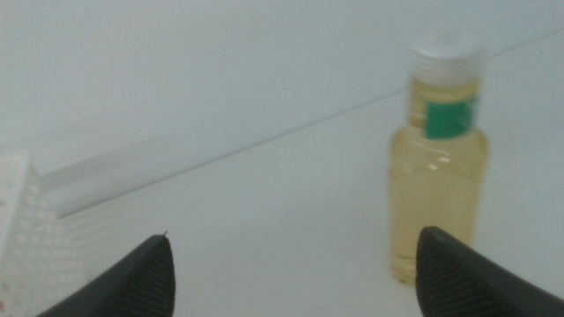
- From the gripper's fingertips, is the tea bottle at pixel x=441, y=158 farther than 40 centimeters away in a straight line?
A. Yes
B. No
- B
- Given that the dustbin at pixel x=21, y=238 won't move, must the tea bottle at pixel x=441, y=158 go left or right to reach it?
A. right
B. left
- B
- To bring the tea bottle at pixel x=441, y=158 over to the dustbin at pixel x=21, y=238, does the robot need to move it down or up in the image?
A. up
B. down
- B
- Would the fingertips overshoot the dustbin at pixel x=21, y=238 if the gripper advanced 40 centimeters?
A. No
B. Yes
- B
